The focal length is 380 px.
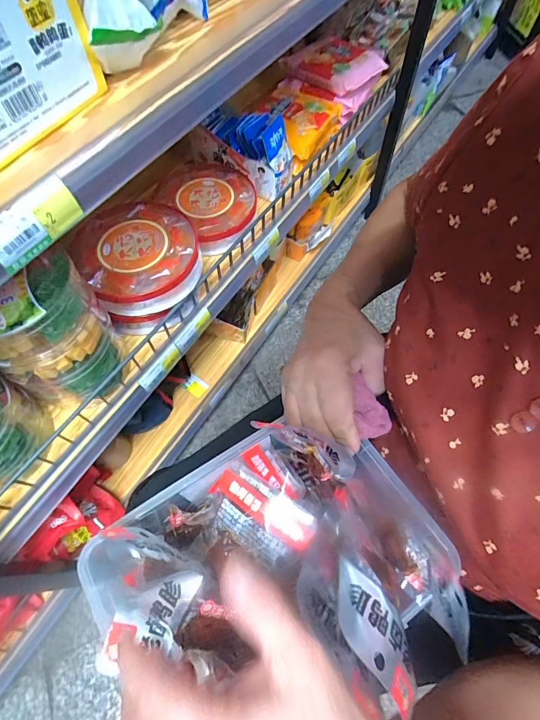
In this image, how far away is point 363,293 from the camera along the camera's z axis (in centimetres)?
34.0

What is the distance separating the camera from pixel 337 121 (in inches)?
30.29

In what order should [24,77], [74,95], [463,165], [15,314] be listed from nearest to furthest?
[463,165] < [24,77] < [74,95] < [15,314]

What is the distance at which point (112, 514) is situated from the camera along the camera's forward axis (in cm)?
67.6

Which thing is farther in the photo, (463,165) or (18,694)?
(18,694)

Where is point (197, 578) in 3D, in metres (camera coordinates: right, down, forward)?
(-0.044, 0.133, 0.230)

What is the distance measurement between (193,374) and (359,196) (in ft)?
2.30

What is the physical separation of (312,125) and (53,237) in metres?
0.58

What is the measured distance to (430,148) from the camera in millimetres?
1358

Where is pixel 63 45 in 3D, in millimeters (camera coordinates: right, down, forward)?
(-163, -249, 304)

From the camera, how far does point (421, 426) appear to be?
25.2 centimetres

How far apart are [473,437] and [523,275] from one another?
0.10 meters

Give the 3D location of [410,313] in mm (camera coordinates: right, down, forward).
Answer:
(99, -33, 264)

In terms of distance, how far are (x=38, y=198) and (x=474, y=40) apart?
1748 millimetres

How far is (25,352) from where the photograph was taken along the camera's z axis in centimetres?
39.8

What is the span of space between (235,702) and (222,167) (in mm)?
729

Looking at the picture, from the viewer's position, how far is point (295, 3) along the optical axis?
441mm

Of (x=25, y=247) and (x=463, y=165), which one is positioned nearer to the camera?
(x=463, y=165)

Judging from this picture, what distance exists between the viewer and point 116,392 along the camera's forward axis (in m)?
0.54

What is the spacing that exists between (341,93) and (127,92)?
543mm

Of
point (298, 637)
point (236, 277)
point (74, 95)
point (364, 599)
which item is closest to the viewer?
point (298, 637)

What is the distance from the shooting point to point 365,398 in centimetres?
27.9

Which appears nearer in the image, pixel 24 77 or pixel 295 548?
pixel 295 548
